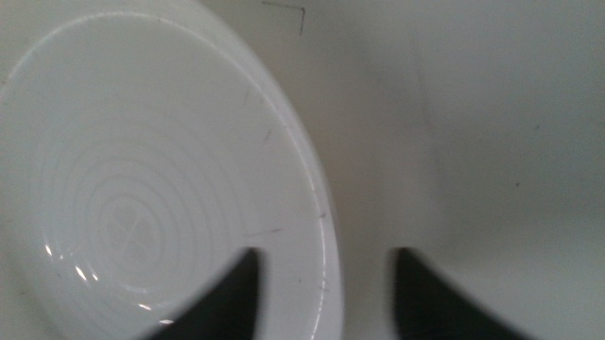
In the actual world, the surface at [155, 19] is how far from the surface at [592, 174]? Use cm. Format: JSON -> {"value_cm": 13.7}
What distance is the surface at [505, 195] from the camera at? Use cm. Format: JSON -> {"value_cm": 11.7}
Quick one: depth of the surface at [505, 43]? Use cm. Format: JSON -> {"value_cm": 11.0}
